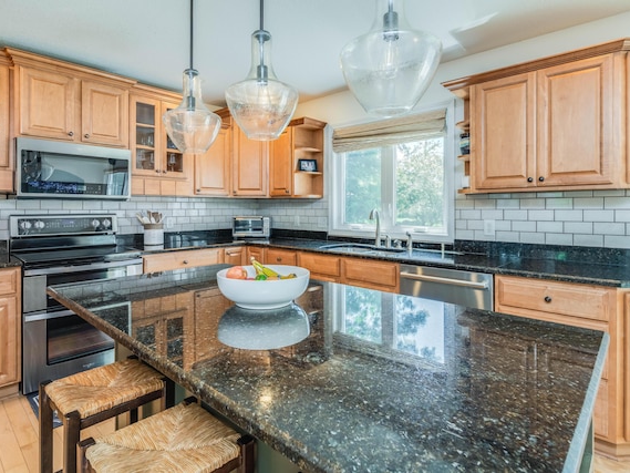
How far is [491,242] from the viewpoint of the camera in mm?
2892

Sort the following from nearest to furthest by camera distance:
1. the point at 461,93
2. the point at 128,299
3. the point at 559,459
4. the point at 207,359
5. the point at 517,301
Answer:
1. the point at 559,459
2. the point at 207,359
3. the point at 128,299
4. the point at 517,301
5. the point at 461,93

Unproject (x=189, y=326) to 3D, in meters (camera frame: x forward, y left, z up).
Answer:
(1.14, 0.38, -0.27)

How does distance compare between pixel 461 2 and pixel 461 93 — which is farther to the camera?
pixel 461 93

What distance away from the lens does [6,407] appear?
2.36 metres

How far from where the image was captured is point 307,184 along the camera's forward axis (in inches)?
157

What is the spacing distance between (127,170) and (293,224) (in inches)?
70.7

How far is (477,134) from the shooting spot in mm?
2627

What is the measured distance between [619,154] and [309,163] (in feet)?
8.14

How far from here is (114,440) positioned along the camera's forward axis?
38.5 inches

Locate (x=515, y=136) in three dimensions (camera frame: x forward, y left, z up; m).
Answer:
(2.47, -1.29, 0.64)

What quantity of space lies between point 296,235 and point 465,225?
188 cm

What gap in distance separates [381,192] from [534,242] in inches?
53.3

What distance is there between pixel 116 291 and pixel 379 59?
4.41ft

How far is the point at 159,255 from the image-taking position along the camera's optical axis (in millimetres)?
3167

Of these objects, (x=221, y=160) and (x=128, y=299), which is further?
(x=221, y=160)

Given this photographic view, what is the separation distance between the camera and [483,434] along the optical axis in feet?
2.00

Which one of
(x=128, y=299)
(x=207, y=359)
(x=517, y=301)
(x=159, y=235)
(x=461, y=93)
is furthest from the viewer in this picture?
(x=159, y=235)

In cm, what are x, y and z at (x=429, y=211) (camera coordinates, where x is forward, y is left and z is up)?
(329, -98, 22)

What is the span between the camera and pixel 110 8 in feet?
7.24

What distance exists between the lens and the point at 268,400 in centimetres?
72

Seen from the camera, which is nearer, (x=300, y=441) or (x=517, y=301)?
(x=300, y=441)

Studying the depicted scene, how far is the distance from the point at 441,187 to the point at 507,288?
1.22 metres
